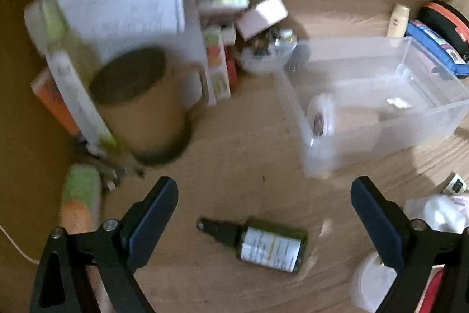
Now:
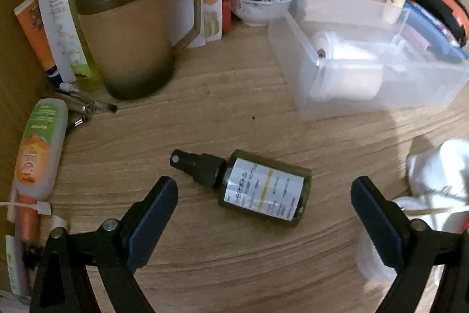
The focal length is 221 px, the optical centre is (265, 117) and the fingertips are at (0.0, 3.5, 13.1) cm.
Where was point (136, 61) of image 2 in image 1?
[154, 134]
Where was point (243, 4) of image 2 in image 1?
[246, 61]
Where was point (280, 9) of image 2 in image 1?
[281, 62]
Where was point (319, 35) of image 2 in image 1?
[315, 102]
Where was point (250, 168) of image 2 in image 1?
[259, 235]
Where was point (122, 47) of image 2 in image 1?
[139, 125]
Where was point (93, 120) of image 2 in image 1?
[124, 184]
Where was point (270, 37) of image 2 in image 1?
[276, 90]
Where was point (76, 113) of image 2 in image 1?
[108, 178]
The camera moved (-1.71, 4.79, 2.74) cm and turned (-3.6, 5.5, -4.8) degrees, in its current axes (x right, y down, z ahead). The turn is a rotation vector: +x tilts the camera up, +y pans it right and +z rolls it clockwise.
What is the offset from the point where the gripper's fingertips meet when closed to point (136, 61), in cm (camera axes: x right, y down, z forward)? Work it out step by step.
In image 1: (154, 134)
Lens distortion: too large to triangulate
Depth ≈ 17.0 cm
Right of the camera ≈ -11.5 cm
Down from the camera ≈ -5.1 cm
Offset = (right, down, depth) - fingertips = (-11.5, -5.1, 17.0) - (0.0, 3.5, 13.1) = (-11.5, -8.6, 3.9) cm
Would the fingertips close on that exact spot? no
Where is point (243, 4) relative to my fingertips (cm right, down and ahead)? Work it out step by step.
In image 1: (246, 61)
Lens distortion: too large to triangulate
Depth ≈ 26.3 cm
Right of the camera ≈ -2.9 cm
Down from the camera ≈ -14.9 cm
Offset = (right, down, depth) - fingertips = (-2.9, -14.9, 26.3) - (0.0, 3.5, 13.1) = (-2.9, -18.4, 13.2) cm
Would the fingertips close on that exact spot? no
